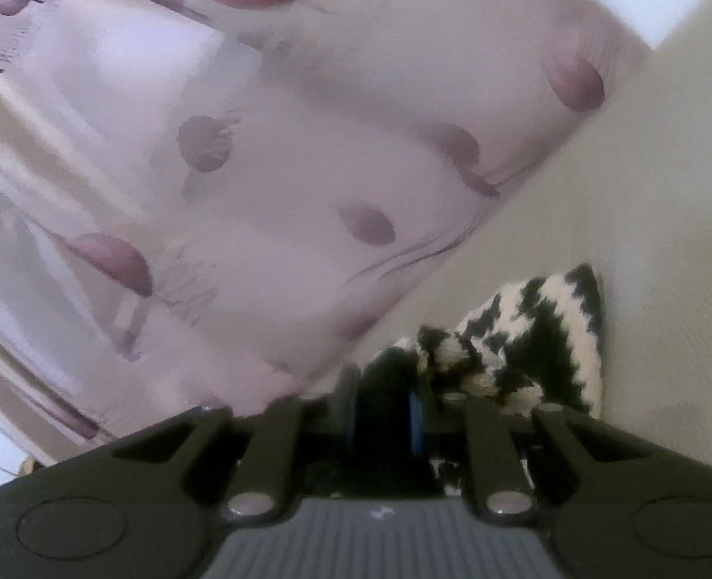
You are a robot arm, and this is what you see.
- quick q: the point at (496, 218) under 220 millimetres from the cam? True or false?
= false
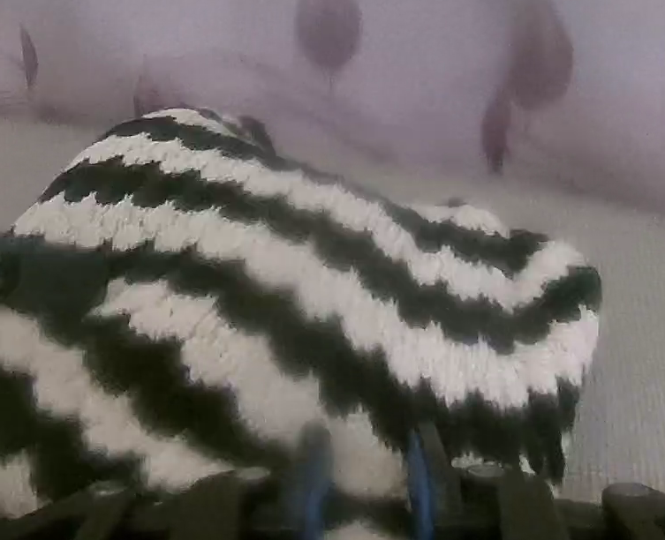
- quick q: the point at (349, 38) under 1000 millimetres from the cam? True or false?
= true
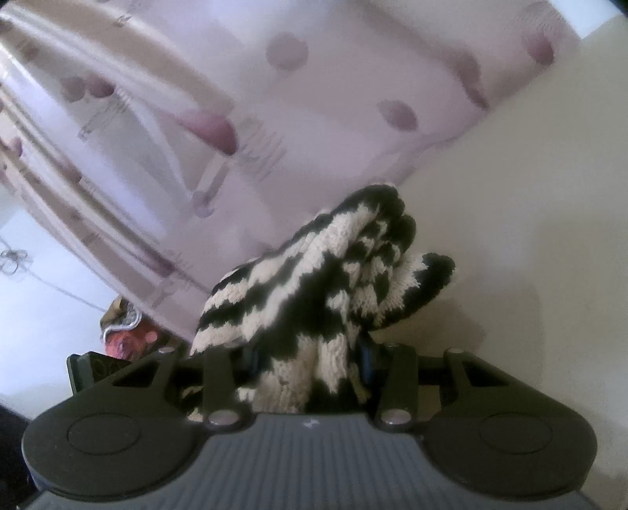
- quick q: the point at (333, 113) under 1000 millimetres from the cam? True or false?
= true
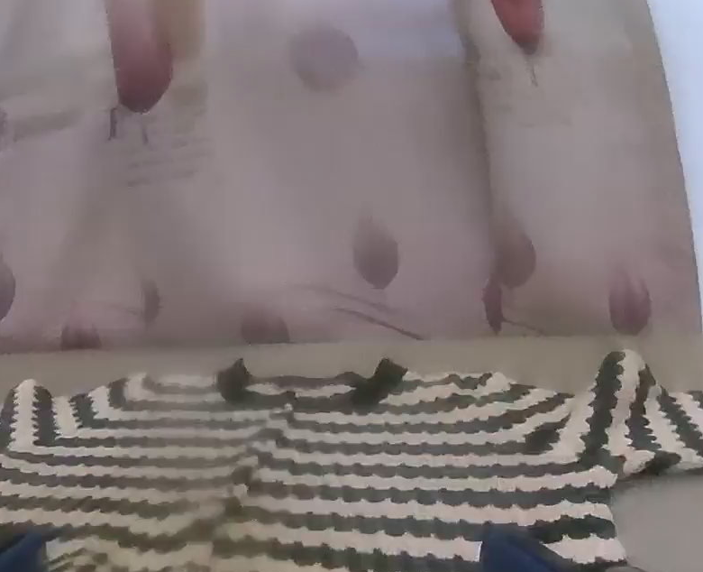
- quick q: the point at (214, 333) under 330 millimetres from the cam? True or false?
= false
